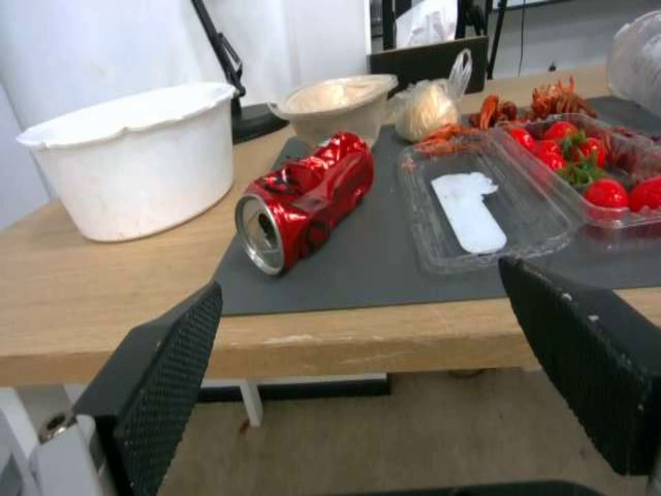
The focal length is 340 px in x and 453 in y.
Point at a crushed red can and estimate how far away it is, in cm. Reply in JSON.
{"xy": [288, 212], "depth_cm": 25.7}
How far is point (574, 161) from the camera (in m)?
0.315
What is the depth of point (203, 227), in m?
0.376
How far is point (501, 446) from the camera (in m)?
0.954
